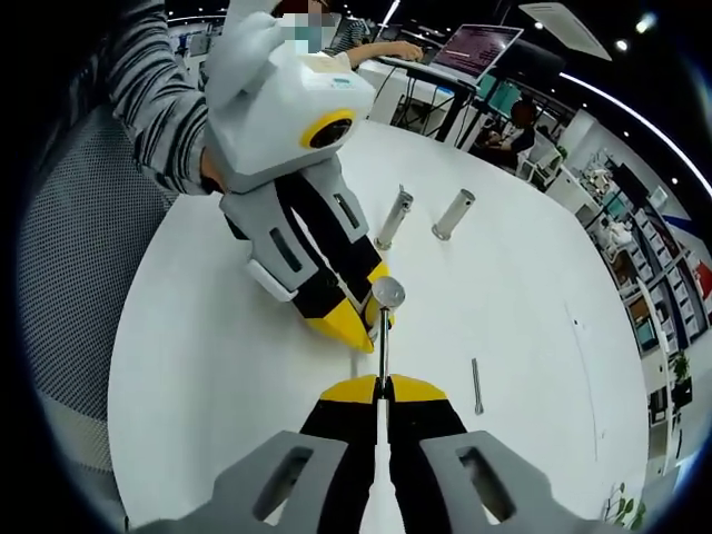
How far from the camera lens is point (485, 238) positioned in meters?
0.306

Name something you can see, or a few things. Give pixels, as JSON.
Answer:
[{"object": "cotter pin", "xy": [383, 339]}]

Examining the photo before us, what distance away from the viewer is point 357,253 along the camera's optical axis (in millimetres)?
151

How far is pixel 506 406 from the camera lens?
6.64 inches

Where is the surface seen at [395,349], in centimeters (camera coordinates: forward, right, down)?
(17.6, 2.0, 6.0)

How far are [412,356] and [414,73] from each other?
64.4 cm

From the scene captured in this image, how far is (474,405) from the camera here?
6.45 inches

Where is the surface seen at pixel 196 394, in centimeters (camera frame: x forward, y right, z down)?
(11.0, -11.7, 8.2)

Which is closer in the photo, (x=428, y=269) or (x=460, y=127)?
(x=428, y=269)

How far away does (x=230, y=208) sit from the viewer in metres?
0.099

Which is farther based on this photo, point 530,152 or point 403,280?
point 530,152

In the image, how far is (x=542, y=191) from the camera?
8.801 feet

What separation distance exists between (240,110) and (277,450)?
11.7 centimetres

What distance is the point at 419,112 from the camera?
1875mm

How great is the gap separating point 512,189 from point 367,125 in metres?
0.382

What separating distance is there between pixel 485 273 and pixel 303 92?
0.266m

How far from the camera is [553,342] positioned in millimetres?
235

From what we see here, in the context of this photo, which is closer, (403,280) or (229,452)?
(229,452)
